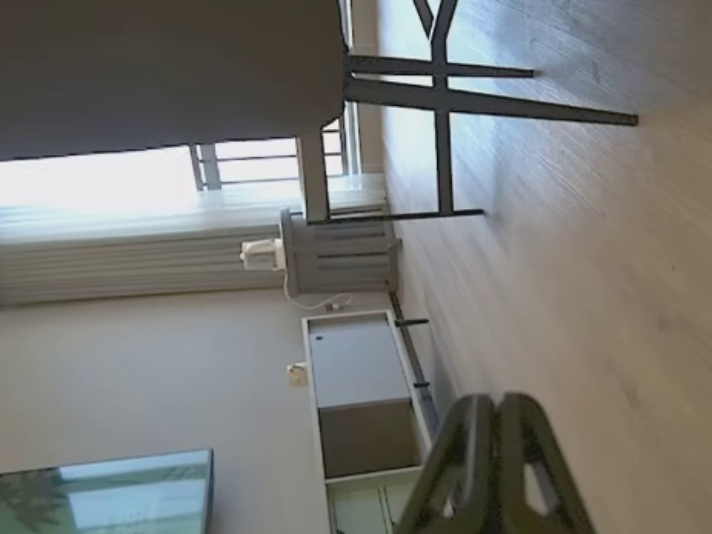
| the point at (x=282, y=23) vs the point at (x=651, y=457) closest | the point at (x=282, y=23) |
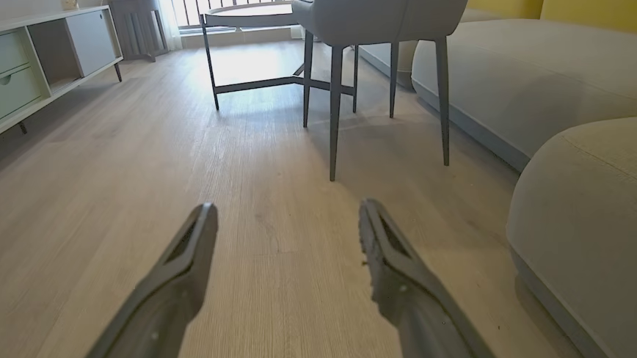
| the point at (x=34, y=83) vs the point at (x=447, y=136) closest | the point at (x=447, y=136) |
